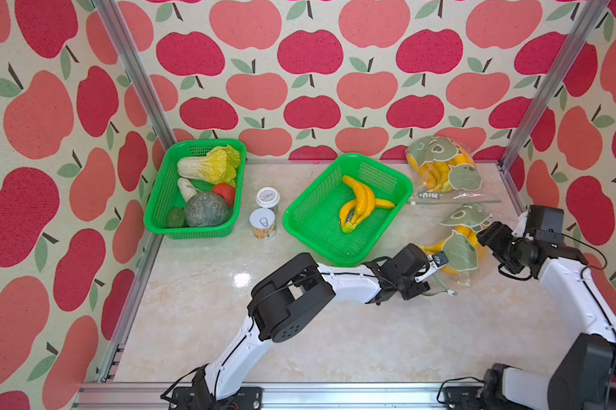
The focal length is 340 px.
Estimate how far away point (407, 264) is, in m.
0.742
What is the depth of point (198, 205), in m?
0.960
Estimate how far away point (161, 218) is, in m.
1.025
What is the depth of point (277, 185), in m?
1.176
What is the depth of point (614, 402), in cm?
42.2
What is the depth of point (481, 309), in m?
0.900
